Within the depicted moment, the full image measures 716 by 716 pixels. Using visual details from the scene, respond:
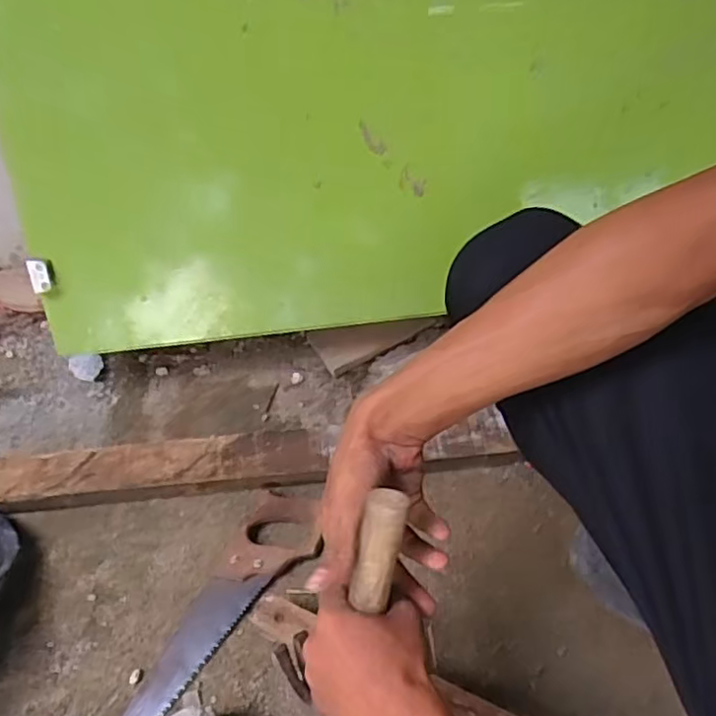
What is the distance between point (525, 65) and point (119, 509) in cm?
71.0

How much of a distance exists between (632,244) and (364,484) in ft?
0.722

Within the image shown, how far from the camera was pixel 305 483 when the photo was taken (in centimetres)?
75.1

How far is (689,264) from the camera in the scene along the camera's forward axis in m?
0.368

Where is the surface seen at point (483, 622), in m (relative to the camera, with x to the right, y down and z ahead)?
(0.134, 0.285, 0.633)

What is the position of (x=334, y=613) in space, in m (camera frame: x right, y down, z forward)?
(-0.015, 0.177, 0.409)

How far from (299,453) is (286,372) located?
15.9 cm

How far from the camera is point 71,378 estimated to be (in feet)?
2.907

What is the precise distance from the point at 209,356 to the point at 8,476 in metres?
0.293

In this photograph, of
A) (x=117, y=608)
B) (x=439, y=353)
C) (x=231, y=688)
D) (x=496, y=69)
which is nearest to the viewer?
(x=439, y=353)

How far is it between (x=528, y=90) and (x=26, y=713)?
0.894 metres

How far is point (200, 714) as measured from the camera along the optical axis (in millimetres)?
537

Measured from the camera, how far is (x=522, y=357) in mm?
408

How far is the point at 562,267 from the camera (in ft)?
1.300

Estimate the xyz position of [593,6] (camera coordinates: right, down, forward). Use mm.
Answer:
(266, -385, 763)

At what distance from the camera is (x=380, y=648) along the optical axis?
0.389 m

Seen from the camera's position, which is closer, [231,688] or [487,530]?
[231,688]

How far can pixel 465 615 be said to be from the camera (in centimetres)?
63.8

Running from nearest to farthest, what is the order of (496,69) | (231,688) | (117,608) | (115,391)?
1. (231,688)
2. (117,608)
3. (496,69)
4. (115,391)

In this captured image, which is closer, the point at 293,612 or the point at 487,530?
the point at 293,612

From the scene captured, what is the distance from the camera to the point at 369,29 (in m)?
0.755

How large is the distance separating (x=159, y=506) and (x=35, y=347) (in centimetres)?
33.8

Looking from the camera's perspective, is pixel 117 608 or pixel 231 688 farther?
pixel 117 608
